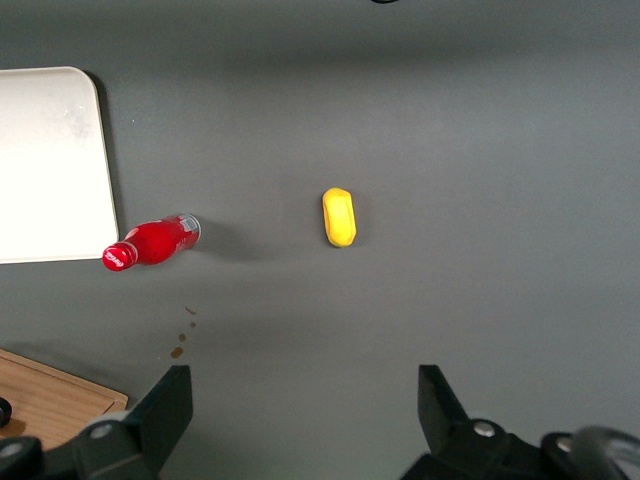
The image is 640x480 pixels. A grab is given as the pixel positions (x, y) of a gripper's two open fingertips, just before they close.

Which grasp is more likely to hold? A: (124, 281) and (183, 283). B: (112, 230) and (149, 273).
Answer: B

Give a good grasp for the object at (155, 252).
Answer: [[127, 227], [148, 269]]

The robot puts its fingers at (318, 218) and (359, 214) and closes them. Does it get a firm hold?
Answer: Yes

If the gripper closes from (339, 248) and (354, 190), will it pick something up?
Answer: Yes

